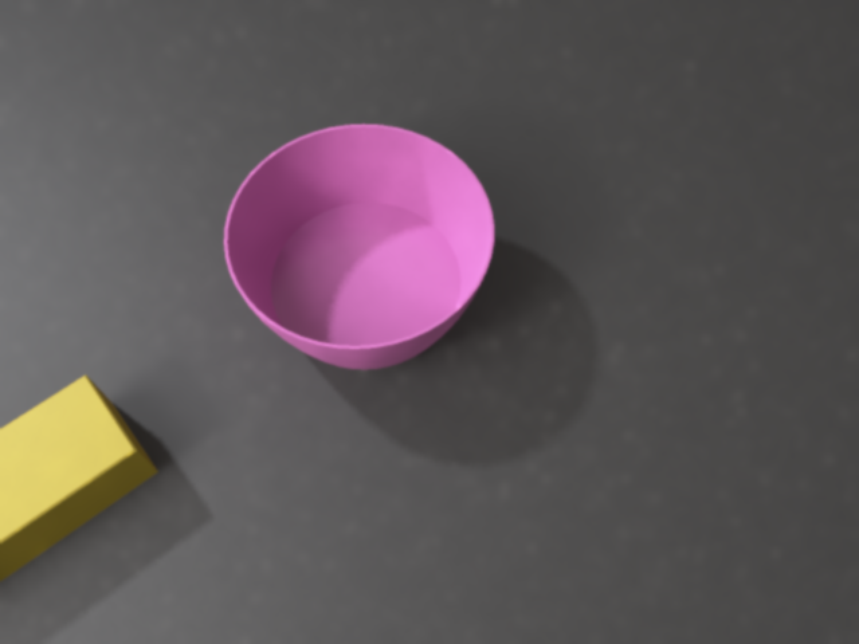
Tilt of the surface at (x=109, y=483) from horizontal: 90°
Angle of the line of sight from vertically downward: 28°
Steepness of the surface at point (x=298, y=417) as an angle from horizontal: 0°
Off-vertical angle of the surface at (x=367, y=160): 14°
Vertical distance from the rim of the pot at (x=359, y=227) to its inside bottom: 4.5 cm
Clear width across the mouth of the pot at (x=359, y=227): 11.6 cm
